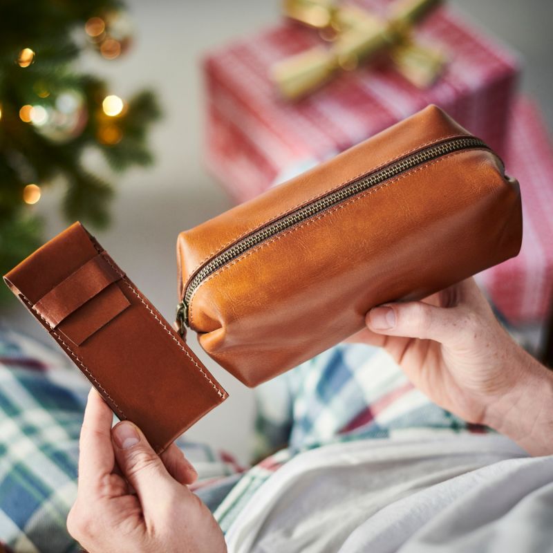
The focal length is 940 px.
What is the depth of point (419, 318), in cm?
59.6
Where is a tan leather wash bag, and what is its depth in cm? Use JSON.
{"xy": [345, 244], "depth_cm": 57.4}
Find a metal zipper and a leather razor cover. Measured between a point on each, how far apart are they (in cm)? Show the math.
Metal zipper: pixel (321, 208), depth ≈ 58.0 cm
Leather razor cover: pixel (116, 336), depth ≈ 58.0 cm
Difference across the image ≈ 14.9 cm
Depth difference = 58.0 - 58.0 = 0.0 cm
Straight-line distance = √(difference across the image² + depth difference²) = √(14.9² + 0.0²) = 14.9 cm
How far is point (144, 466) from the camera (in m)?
0.56
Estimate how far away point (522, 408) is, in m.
0.64
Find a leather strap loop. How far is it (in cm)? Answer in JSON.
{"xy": [76, 290], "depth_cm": 57.1}
